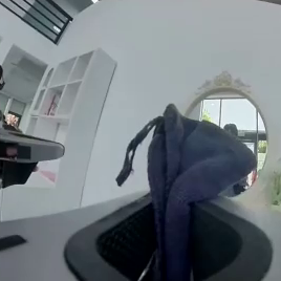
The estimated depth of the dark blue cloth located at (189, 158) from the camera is 9.6 cm.
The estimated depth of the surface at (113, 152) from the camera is 115.3 cm.
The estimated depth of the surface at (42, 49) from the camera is 258.2 cm.
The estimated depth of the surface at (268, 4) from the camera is 64.4 cm.
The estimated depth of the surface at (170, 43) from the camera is 106.3 cm.
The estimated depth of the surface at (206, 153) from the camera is 9.3 cm.
